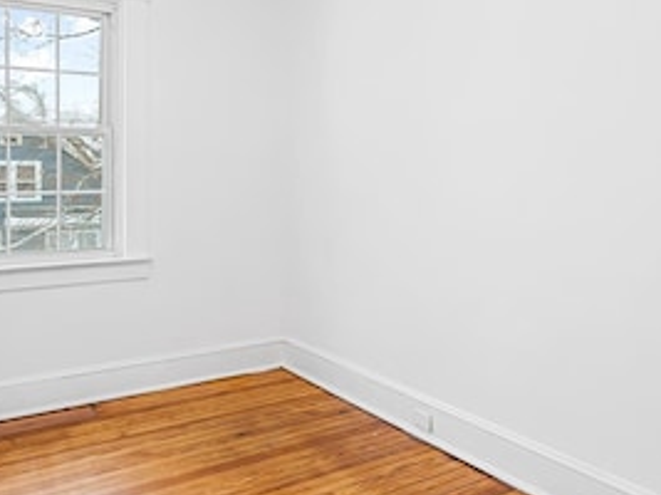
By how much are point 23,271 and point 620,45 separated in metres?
3.35

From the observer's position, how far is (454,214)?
332cm

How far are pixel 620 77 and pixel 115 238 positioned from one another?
125 inches

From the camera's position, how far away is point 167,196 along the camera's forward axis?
4.47 m

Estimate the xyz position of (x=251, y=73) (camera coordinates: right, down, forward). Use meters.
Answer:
(-0.53, -1.20, 4.68)

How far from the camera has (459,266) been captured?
3309 mm

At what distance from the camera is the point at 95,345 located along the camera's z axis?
14.0 feet

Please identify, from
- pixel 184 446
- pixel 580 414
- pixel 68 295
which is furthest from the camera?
pixel 68 295

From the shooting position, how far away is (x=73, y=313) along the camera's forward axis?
4.19 metres

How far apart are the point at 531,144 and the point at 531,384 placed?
1.04 m

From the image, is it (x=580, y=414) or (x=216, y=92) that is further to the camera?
(x=216, y=92)

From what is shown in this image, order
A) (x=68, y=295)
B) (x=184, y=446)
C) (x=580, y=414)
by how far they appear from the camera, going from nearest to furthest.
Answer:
(x=580, y=414) < (x=184, y=446) < (x=68, y=295)

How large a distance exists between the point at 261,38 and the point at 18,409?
2.78m

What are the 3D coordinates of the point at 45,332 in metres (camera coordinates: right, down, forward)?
(-1.64, 0.49, 4.12)

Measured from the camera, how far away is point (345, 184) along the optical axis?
13.8 ft

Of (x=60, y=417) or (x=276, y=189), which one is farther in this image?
(x=276, y=189)

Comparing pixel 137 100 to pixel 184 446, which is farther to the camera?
pixel 137 100

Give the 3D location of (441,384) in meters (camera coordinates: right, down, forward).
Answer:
(0.58, 0.70, 3.45)

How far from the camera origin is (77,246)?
4.33 meters

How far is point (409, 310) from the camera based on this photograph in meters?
3.68

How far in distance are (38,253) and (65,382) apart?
2.56 feet

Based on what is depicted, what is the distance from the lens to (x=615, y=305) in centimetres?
251

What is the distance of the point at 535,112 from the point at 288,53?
7.78ft
